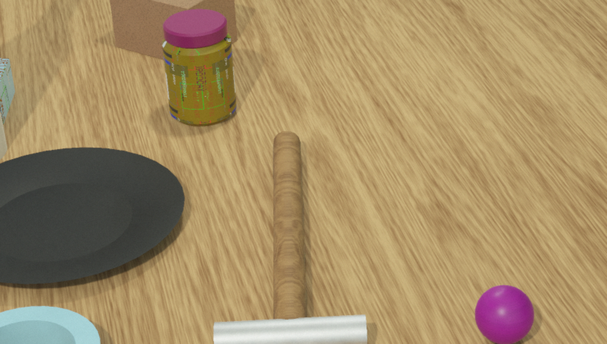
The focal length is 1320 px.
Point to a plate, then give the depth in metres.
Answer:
(81,212), 1.141 metres

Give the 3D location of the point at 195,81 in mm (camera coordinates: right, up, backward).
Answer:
(-102, 85, -1241)

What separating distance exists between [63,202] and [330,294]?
27.3cm

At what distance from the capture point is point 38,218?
1.137 m

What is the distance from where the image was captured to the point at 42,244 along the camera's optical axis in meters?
1.101

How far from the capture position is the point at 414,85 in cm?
132.5

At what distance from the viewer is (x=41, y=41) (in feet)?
4.780

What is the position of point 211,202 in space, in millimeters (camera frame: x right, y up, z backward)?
(-80, -26, -1153)

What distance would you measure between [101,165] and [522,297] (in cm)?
43.0

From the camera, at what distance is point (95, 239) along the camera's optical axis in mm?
1104

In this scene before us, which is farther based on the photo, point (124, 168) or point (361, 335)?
point (124, 168)

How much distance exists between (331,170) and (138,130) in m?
0.204

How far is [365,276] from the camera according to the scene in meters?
1.047

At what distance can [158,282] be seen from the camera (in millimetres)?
1054

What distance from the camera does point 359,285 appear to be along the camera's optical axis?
1037mm

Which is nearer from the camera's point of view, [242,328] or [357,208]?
[242,328]

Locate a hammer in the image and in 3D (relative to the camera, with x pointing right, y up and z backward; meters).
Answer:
(290, 271), at (-0.010, -0.076, -1.014)

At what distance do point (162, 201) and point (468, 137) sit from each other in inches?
11.65

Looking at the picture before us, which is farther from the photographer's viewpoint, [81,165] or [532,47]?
[532,47]
